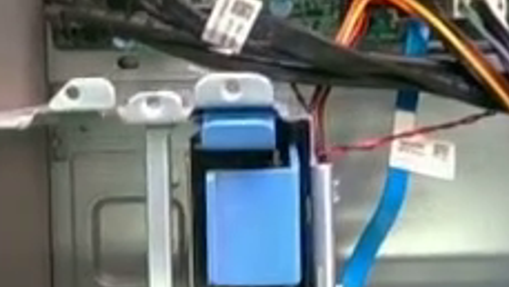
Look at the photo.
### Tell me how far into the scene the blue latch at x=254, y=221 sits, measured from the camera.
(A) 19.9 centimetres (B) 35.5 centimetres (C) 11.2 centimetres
(A) 19.9 centimetres

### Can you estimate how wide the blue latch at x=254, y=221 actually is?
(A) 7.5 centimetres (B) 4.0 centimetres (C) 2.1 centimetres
(C) 2.1 centimetres

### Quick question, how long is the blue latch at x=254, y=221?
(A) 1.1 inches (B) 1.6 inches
(B) 1.6 inches

